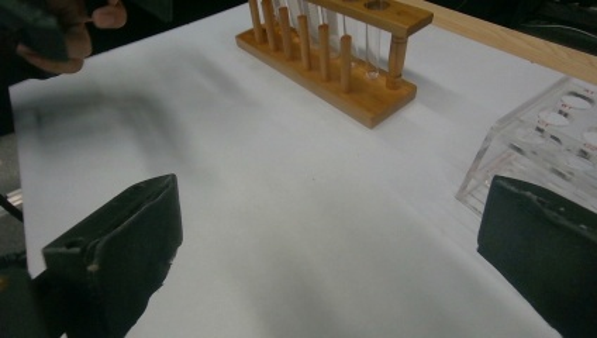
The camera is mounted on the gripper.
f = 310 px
measured depth of the surface at (256, 268) = 20.9 cm
measured depth of the surface at (164, 168) = 28.0 cm
measured depth of the surface at (152, 27) = 50.1 cm
measured depth of the surface at (389, 127) = 28.9 cm
measured depth of the surface at (369, 288) = 19.4 cm
